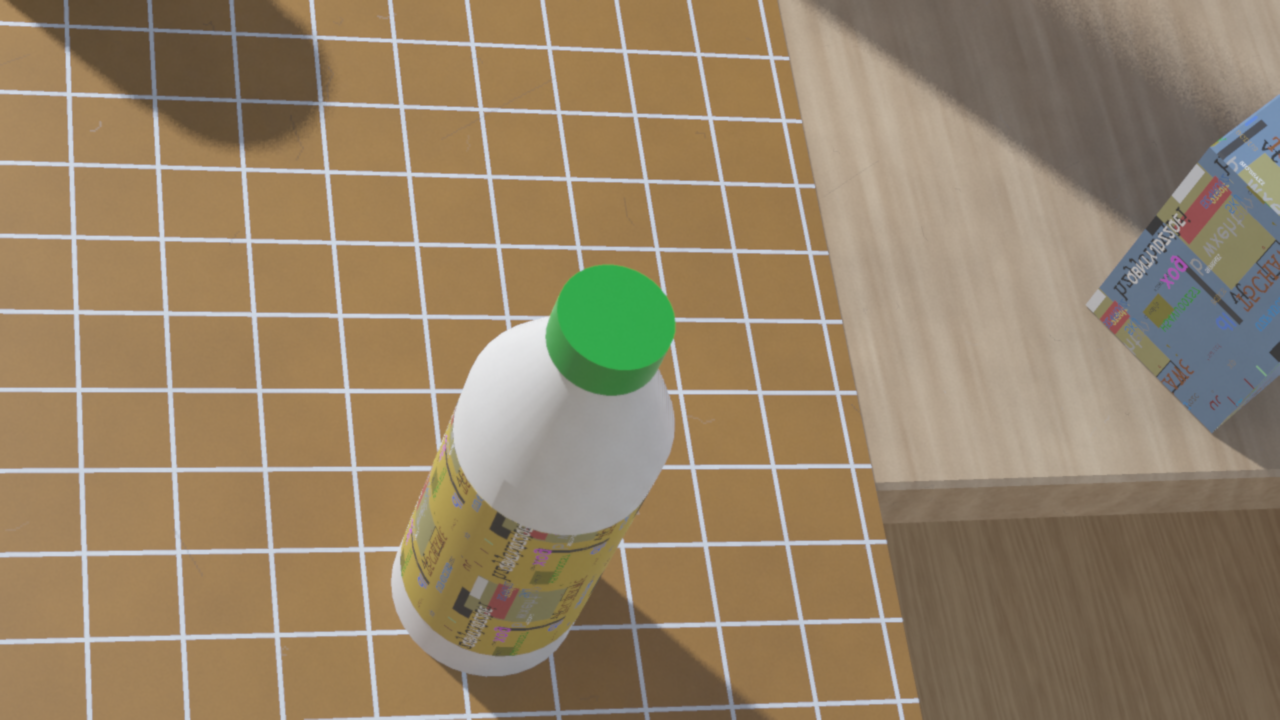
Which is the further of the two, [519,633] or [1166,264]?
[1166,264]

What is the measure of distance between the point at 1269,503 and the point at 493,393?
0.345 m

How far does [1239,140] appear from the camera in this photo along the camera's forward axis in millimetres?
778

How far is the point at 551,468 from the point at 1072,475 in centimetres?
25.1

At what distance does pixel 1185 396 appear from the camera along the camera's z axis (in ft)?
2.758

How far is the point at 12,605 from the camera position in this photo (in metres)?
0.701

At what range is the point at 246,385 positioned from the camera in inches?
29.73

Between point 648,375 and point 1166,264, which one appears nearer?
point 648,375

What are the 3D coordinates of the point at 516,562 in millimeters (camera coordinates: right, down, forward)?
(-33, 54, 664)

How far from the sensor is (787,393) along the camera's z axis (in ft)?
2.638

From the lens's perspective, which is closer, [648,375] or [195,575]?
[648,375]

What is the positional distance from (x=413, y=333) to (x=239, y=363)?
56 mm

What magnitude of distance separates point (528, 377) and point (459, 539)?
0.220ft

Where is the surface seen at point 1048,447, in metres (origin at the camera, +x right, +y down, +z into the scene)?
(0.135, 0.029, 0.821)

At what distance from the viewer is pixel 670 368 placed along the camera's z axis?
2.616 feet

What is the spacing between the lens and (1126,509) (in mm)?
845

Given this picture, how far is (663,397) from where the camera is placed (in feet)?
2.103

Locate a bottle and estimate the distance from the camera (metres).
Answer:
(539, 476), 0.630 metres
